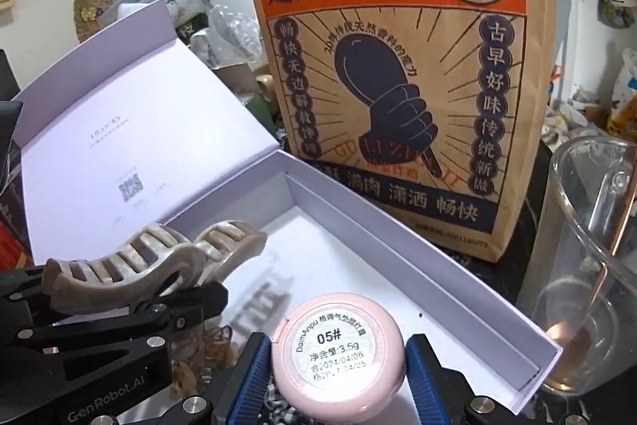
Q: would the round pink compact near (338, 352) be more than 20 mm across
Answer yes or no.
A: Yes.
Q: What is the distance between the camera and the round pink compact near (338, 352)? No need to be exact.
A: 109 mm.
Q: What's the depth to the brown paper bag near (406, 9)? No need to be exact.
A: 116 mm.
